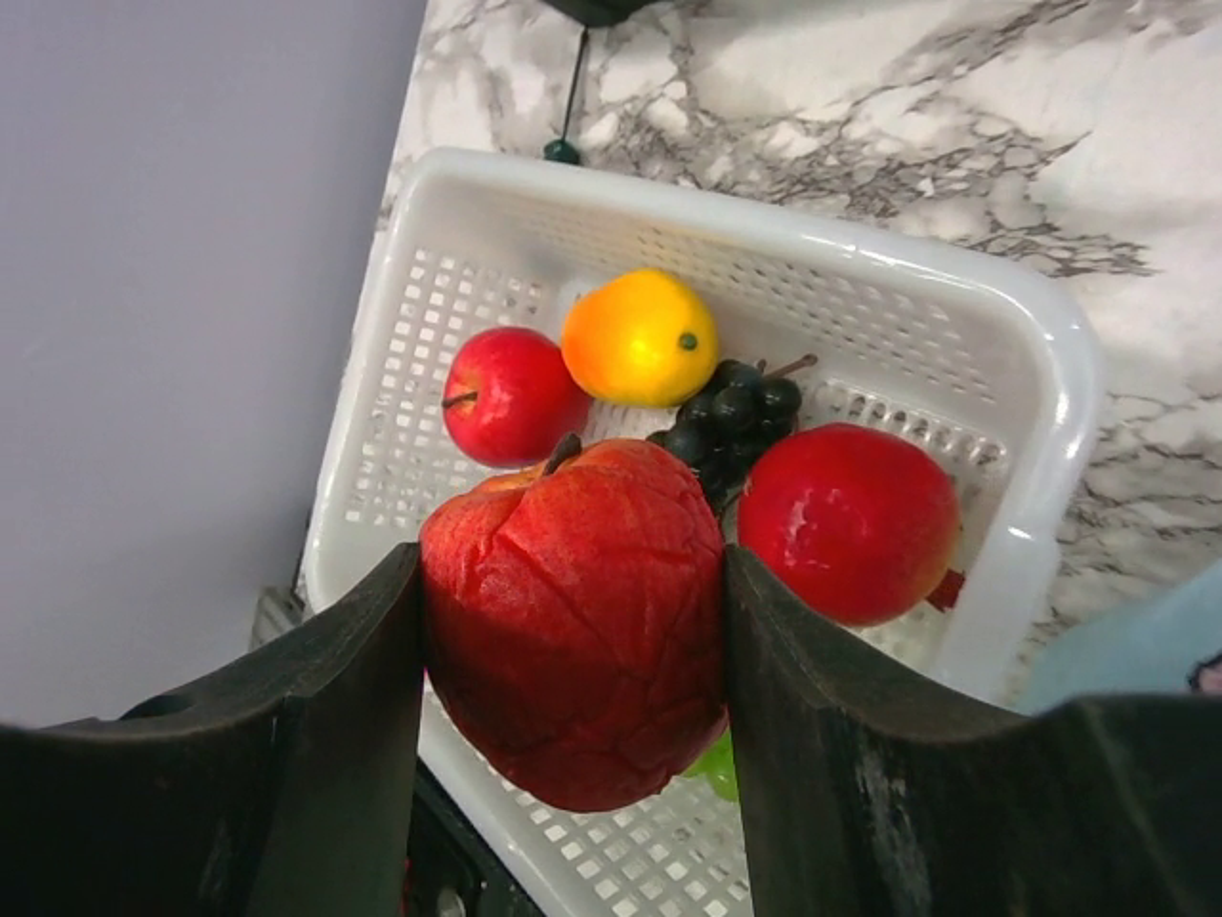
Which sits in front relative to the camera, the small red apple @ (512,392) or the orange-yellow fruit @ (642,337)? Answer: the orange-yellow fruit
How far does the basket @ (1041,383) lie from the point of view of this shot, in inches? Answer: about 7 inches
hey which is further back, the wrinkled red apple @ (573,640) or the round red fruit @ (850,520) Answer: the round red fruit
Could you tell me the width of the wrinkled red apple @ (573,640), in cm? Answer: about 5 centimeters
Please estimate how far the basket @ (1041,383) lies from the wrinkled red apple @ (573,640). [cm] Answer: about 14 centimeters
